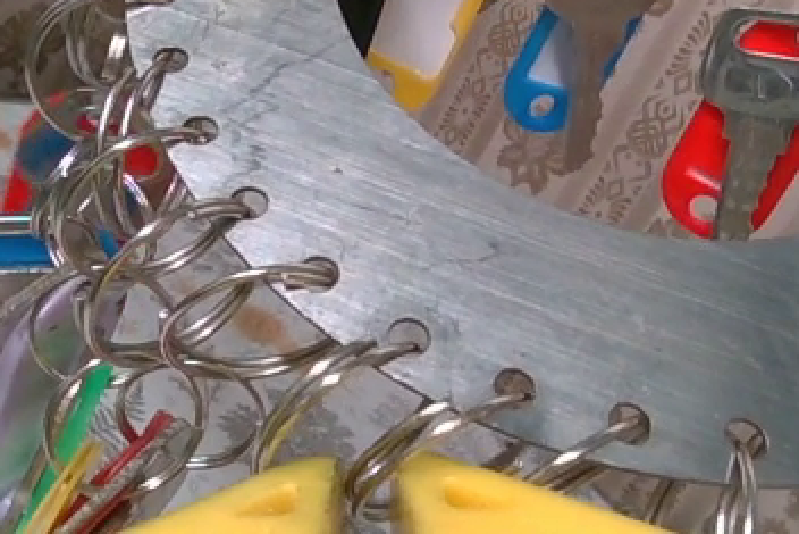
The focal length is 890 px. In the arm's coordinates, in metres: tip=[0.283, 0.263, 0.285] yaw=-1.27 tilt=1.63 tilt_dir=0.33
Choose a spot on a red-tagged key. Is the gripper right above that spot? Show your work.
Red-tagged key: at (693, 169)
Going straight down, the gripper lands at: (376, 494)
Error right in the image ≈ 0.052 m
Error up in the image ≈ 0.078 m
Image right, in the arm's axes = (cos(yaw), sin(yaw)) = (cos(-1.27), sin(-1.27)) = (0.296, -0.955)
Image up, in the arm's axes = (-sin(yaw), cos(yaw)) = (0.955, 0.296)
Move = error right · image right + error up · image up = 0.052 · (0.296, -0.955) + 0.078 · (0.955, 0.296) = (0.090, -0.027) m
Target = tip + move = (0.283, 0.263) + (0.090, -0.027) = (0.373, 0.236) m
Distance to move = √(0.090² + (-0.027)²) = 0.094 m
Lined up (within 0.02 m)? 0.094 ≥ 0.02, so no
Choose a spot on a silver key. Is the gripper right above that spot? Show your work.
Silver key: at (763, 94)
Going straight down, the gripper lands at: (376, 494)
Error right in the image ≈ 0.051 m
Error up in the image ≈ 0.069 m
Image right, in the arm's axes = (cos(yaw), sin(yaw)) = (cos(-1.27), sin(-1.27)) = (0.296, -0.955)
Image up, in the arm's axes = (-sin(yaw), cos(yaw)) = (0.955, 0.296)
Move = error right · image right + error up · image up = 0.051 · (0.296, -0.955) + 0.069 · (0.955, 0.296) = (0.081, -0.028) m
Target = tip + move = (0.283, 0.263) + (0.081, -0.028) = (0.364, 0.235) m
Distance to move = √(0.081² + (-0.028)²) = 0.086 m
Lined up (within 0.02 m)? 0.086 ≥ 0.02, so no
